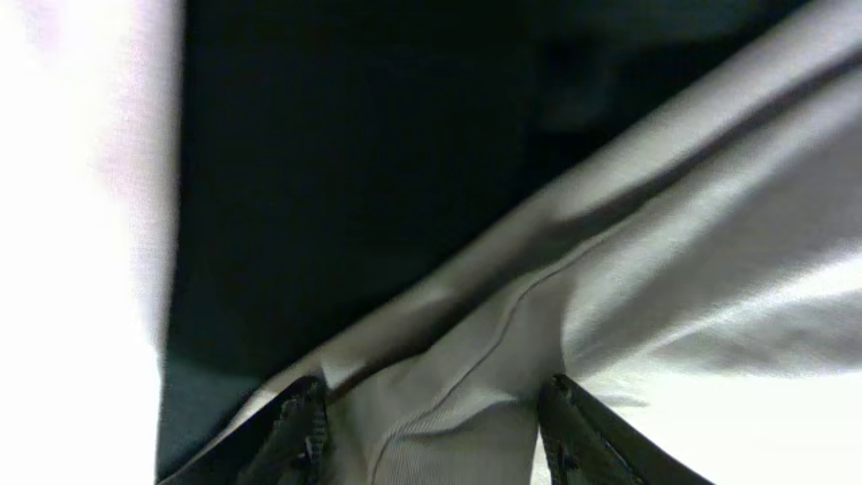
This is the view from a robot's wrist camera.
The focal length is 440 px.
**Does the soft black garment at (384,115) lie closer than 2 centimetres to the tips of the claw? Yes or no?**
No.

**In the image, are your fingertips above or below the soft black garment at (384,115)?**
Below.

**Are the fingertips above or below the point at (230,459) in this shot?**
Above.

